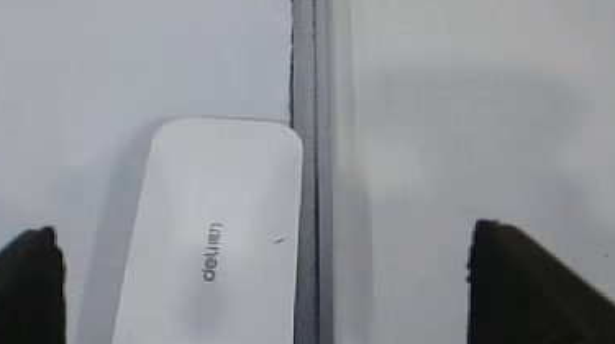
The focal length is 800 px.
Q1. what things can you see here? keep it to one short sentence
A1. a white rounded object with a printed logo, pale surfaces, a grey strip and two dark gripper fingers.

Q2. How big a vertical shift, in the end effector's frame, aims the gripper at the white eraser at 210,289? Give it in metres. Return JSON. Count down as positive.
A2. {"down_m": 0.098}

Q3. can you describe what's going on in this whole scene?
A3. a white, rounded rectangular object with 'deli' printed on it sits on a pale surface, next to a grey strip running up the middle. to the right of the strip is another plain pale surface. two dark gripper fingers poke in at the lower left and lower right.

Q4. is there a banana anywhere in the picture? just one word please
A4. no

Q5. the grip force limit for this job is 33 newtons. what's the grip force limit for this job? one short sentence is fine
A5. the grip force limit is 33 newtons.

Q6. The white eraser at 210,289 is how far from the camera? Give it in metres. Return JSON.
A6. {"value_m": 0.277}

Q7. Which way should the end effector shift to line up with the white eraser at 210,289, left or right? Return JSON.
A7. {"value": "left"}

